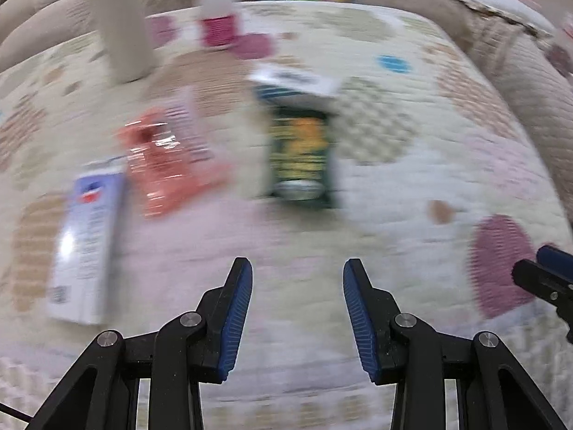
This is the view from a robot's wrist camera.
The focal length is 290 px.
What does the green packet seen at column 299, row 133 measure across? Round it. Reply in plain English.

4 cm, roughly.

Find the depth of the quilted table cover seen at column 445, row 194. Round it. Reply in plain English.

Its depth is about 21 cm.

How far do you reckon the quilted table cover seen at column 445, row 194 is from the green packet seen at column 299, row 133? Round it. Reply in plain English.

Roughly 13 cm.

